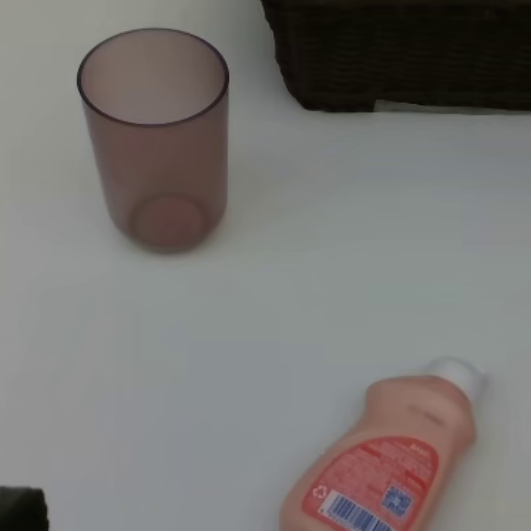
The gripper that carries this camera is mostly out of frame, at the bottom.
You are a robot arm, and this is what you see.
The picture puts the pink white-capped bottle at a depth of 36 centimetres.
To aim the arm at the dark basket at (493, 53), jog it 12 centimetres right and 1 centimetre up.
The lateral correction needed for the mauve cup is to the left.
